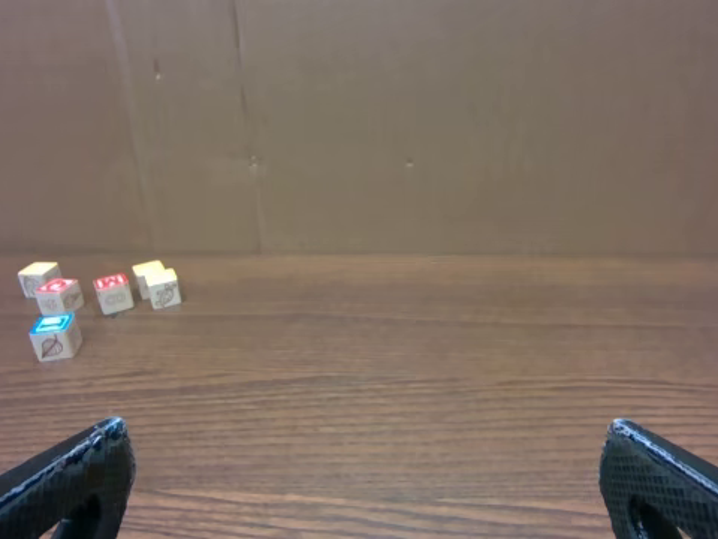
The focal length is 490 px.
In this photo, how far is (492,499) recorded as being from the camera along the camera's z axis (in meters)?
0.30

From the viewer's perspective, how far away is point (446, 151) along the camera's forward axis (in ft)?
1.91

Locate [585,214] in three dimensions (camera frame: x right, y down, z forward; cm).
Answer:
(28.4, -6.9, 60.4)

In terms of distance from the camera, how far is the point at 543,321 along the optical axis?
1.577 feet

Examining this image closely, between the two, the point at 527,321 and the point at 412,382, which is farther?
the point at 527,321

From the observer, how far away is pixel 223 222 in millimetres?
642

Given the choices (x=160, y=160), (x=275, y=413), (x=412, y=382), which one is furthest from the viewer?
(x=160, y=160)

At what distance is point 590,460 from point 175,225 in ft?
1.80

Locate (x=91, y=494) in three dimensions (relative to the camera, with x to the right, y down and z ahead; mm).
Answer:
(-45, 38, 83)

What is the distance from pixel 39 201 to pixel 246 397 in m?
0.47

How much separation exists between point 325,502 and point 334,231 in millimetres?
388

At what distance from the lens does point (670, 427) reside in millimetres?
347

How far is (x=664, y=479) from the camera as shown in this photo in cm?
7.5

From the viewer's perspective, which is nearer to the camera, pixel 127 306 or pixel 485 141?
pixel 127 306

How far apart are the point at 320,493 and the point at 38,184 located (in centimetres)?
57.8

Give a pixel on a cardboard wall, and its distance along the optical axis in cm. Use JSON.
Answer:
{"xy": [489, 120], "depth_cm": 56.3}

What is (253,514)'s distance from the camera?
11.59 inches

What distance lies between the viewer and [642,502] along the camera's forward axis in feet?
0.27
